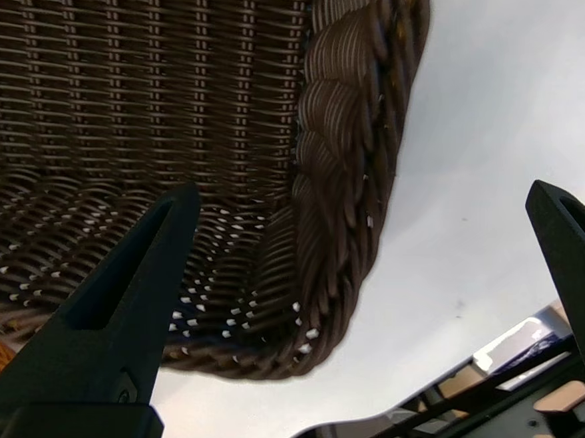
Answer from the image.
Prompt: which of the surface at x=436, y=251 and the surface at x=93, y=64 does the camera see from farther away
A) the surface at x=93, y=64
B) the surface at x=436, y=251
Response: B)

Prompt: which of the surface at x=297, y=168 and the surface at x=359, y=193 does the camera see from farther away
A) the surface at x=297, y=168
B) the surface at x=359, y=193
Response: A)

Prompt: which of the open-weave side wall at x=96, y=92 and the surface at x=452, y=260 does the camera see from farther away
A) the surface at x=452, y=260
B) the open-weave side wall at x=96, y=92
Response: A)

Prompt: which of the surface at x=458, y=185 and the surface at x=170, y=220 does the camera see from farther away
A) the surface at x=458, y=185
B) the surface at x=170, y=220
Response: A)

